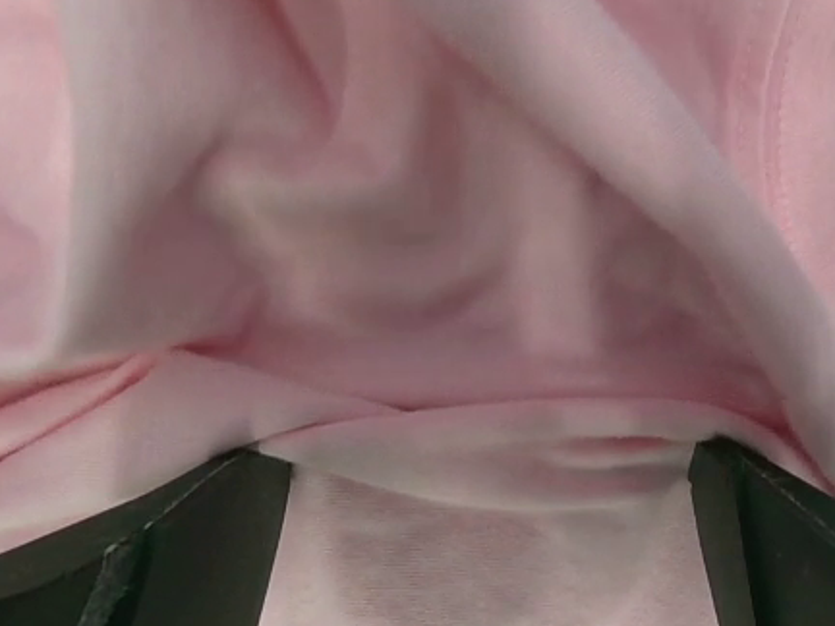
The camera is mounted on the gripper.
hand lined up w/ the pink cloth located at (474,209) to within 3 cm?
No.
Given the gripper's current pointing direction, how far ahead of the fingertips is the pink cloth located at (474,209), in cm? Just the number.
2.0
